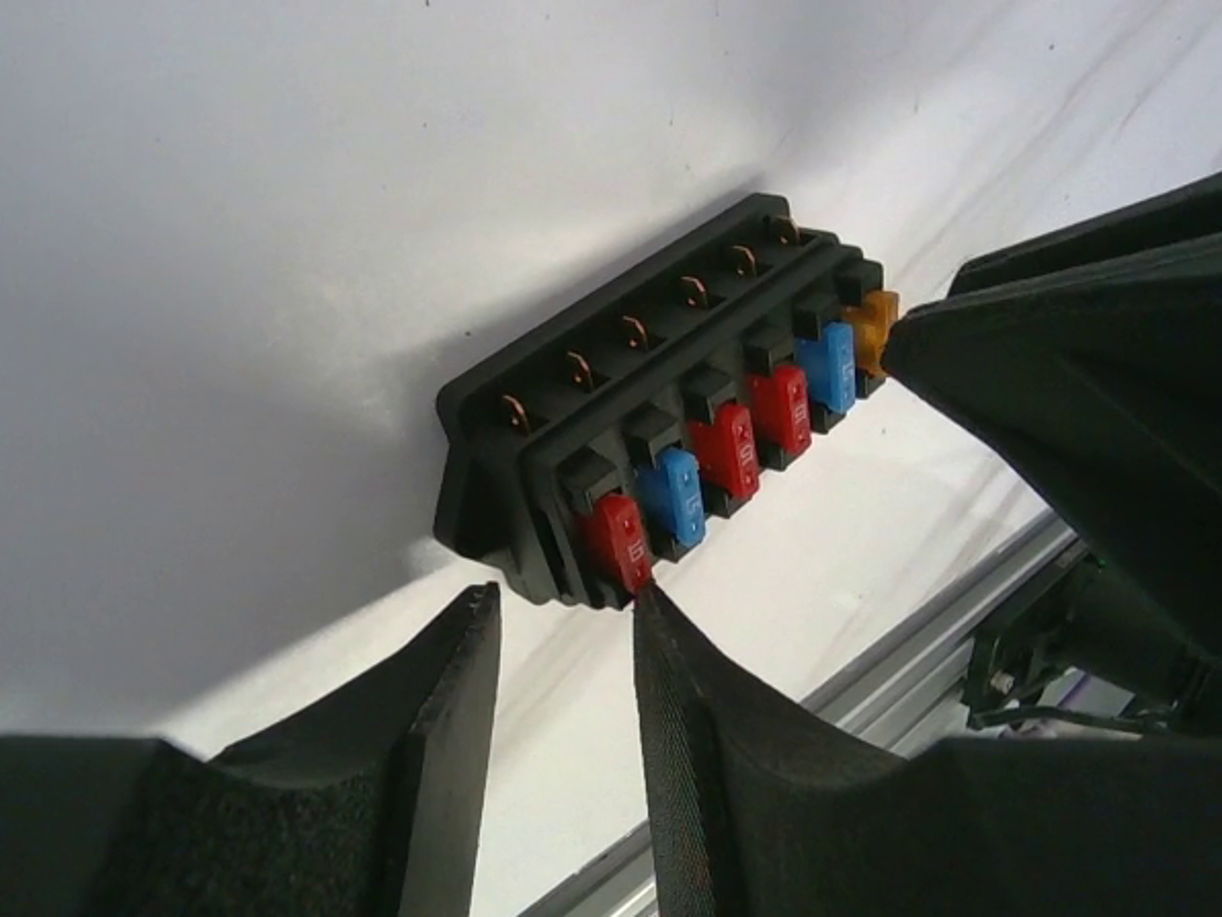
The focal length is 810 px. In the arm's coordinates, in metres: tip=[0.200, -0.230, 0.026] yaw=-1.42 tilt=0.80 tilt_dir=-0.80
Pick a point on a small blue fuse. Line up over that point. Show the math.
Small blue fuse: at (669, 487)
Going straight down, the gripper lands at: (533, 592)
Gap right in the picture ≈ 0.014 m
Gap up in the picture ≈ 0.024 m
Picture right, in the arm's axes = (cos(yaw), sin(yaw)) = (cos(-1.42), sin(-1.42)) = (0.150, -0.989)
Picture up, in the arm's axes = (-sin(yaw), cos(yaw)) = (0.989, 0.150)
Move = gap right × picture right + gap up × picture up = 0.014 × (0.150, -0.989) + 0.024 × (0.989, 0.150) = (0.026, -0.010) m
Goal = tip + move = (0.200, -0.230) + (0.026, -0.010) = (0.226, -0.240) m
Length of the move = √(0.026² + (-0.010)²) = 0.028 m
Lined up before the move (within 0.02 m)? 0.028 ≥ 0.02, so no
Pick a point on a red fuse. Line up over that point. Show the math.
Red fuse: at (722, 446)
Going straight down, the gripper lands at: (533, 592)
Gap right in the picture ≈ 0.029 m
Gap up in the picture ≈ 0.027 m
Picture right, in the arm's axes = (cos(yaw), sin(yaw)) = (cos(-1.42), sin(-1.42)) = (0.150, -0.989)
Picture up, in the arm's axes = (-sin(yaw), cos(yaw)) = (0.989, 0.150)
Move = gap right × picture right + gap up × picture up = 0.029 × (0.150, -0.989) + 0.027 × (0.989, 0.150) = (0.031, -0.025) m
Goal = tip + move = (0.200, -0.230) + (0.031, -0.025) = (0.231, -0.255) m
Length of the move = √(0.031² + (-0.025)²) = 0.040 m
Lined up before the move (within 0.02 m)? 0.040 ≥ 0.02, so no
